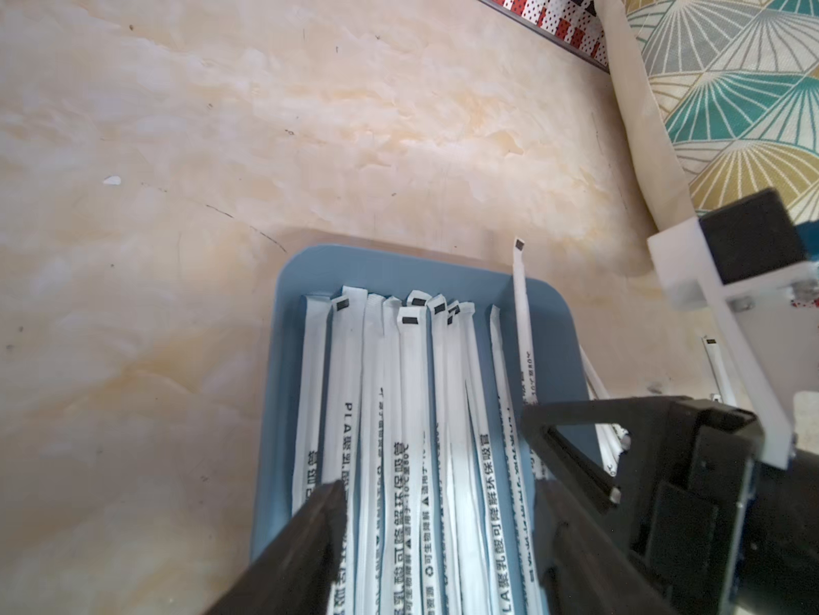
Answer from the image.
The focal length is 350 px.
Input: Tell me the end-effector-frame translation to the patterned pillow located at <785, 88>. I need it in cm. Roughly is fine.
Output: 30 cm right; 11 cm up; 27 cm forward
